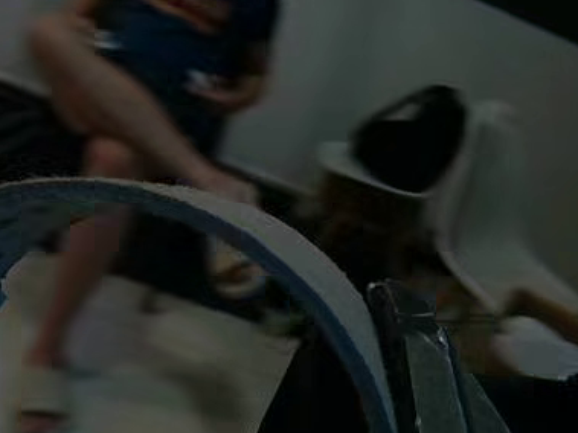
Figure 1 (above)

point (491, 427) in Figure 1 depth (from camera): 7.0 cm
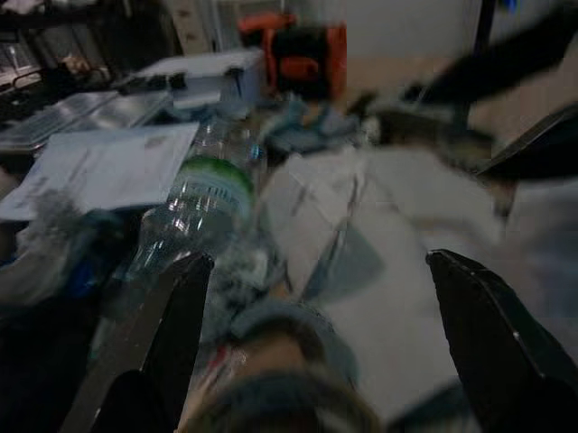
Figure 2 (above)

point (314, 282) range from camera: 19.4 cm
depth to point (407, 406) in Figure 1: 6.9 cm
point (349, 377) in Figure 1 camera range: 7.2 cm
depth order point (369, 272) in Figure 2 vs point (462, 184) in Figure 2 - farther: Point (462, 184) in Figure 2
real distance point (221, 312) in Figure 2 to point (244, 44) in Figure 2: 43.7 cm
